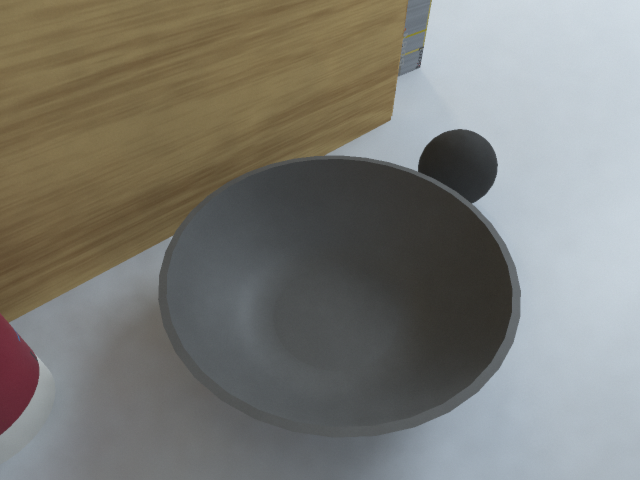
### How much is the distance from the ball located at (461,163) to the bowl located at (339,296)?
9.4 centimeters.

### Estimate depth: the point at (357,351).
19.3 centimeters.

### distance camera the point at (274,78)
23.4 centimeters.

### Compute the depth of the bowl located at (339,296) in camera coordinates.
21.3 centimeters.

